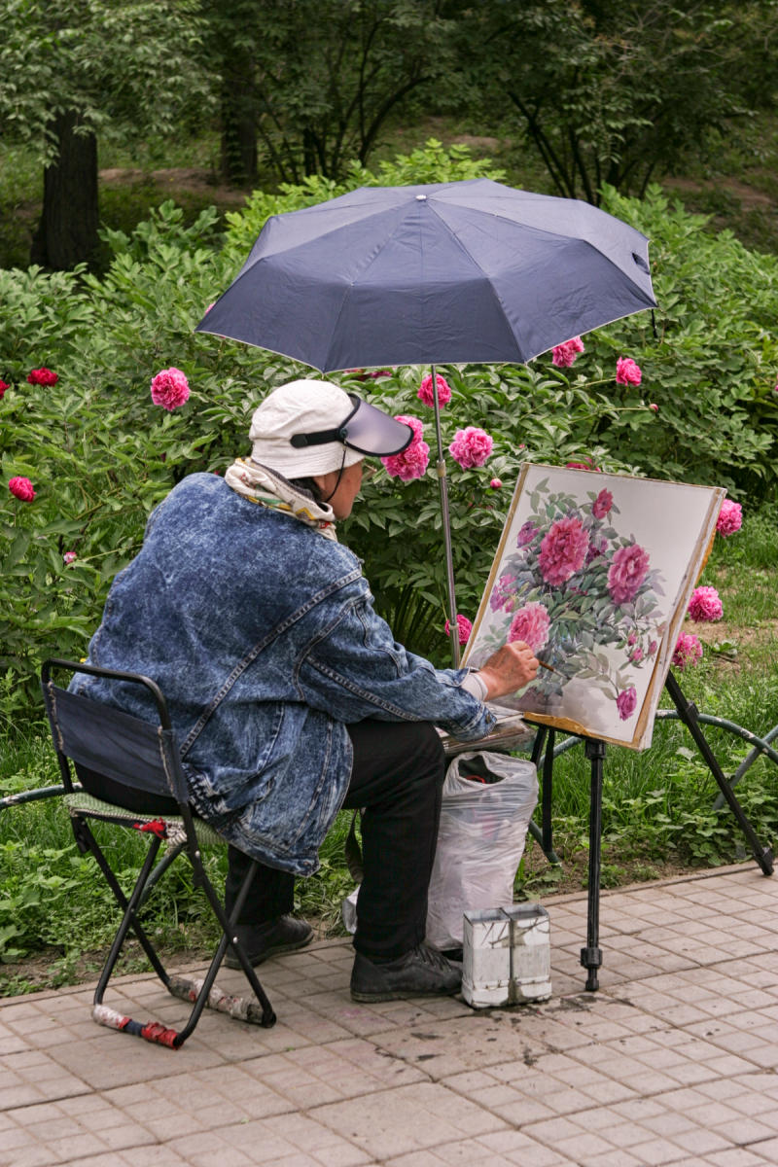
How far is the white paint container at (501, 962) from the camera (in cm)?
360.5
